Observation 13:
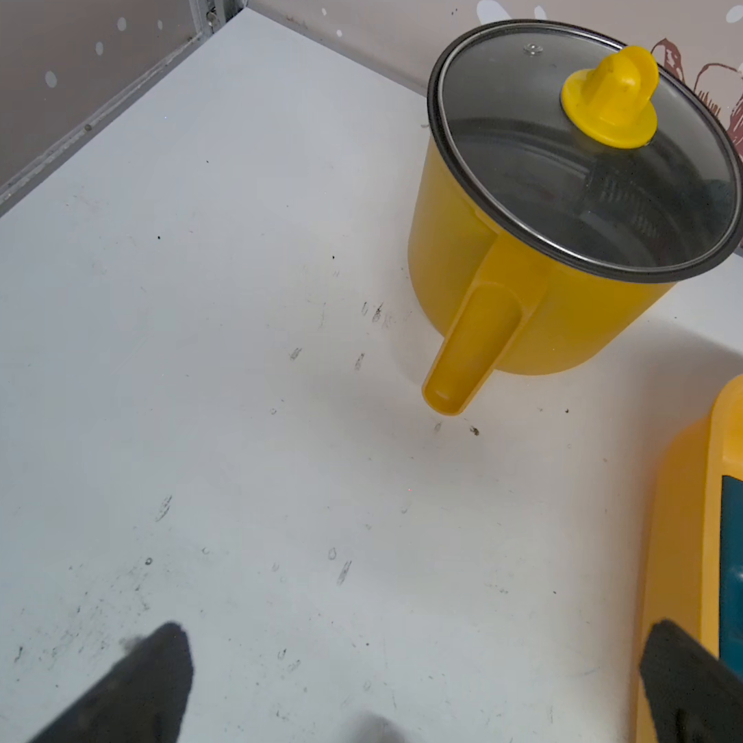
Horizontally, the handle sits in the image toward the right.
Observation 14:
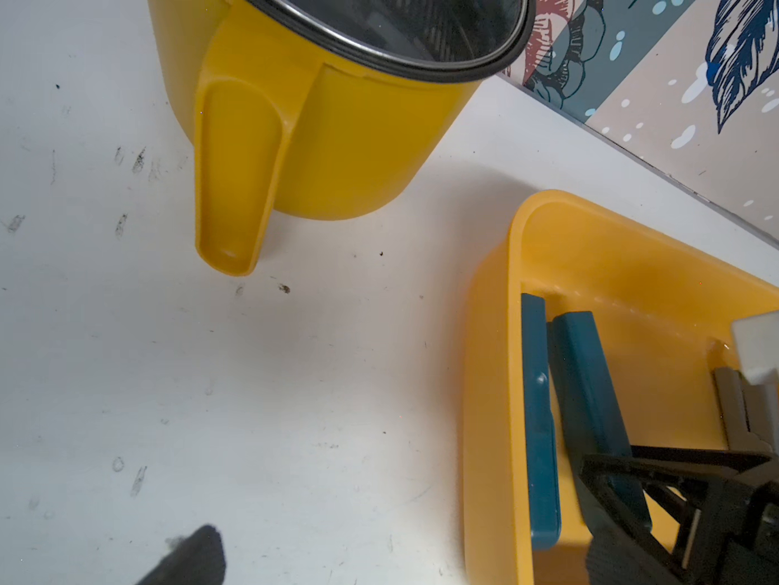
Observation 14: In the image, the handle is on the left.
